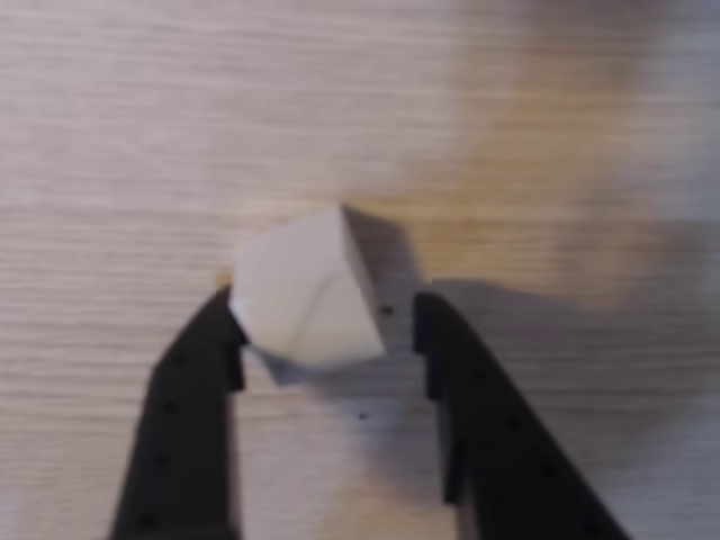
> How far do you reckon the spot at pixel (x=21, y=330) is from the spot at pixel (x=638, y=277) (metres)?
Around 0.208 metres
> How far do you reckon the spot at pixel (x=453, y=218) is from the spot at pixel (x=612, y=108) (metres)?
Around 0.057 metres
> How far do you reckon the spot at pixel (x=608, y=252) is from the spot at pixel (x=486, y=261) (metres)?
Around 0.041 metres
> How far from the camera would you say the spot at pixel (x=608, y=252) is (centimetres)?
Around 13.0 centimetres
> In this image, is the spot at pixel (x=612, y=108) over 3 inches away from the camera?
Yes
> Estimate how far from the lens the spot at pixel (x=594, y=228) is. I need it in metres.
Around 0.128 metres
